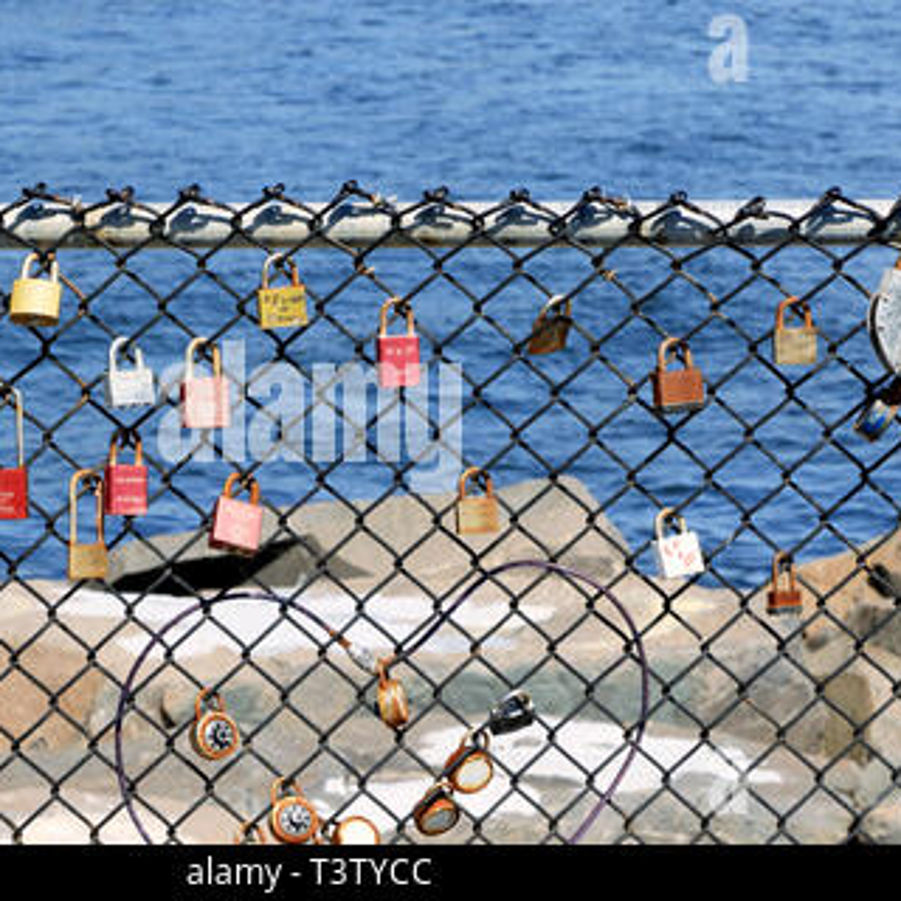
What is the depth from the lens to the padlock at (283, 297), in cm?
720.3
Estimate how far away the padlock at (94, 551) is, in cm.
764.8
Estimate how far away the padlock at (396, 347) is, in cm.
743.7
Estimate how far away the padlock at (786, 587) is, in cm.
816.4
